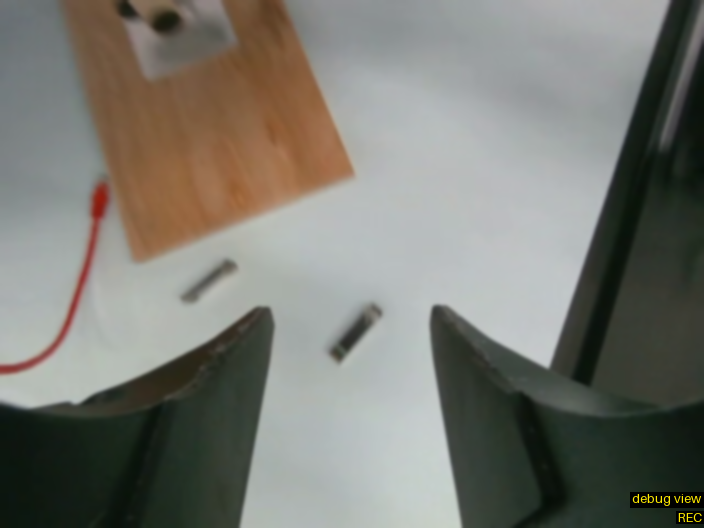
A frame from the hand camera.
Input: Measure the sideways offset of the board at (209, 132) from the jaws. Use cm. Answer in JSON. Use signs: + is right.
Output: {"right_cm": -13.7}
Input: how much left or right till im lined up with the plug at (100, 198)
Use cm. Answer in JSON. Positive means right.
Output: {"right_cm": -24.7}
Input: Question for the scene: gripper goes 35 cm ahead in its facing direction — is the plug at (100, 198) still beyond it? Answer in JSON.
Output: {"estimate": false}
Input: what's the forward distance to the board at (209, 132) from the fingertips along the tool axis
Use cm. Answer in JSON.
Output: {"estimate_cm": 28.1}
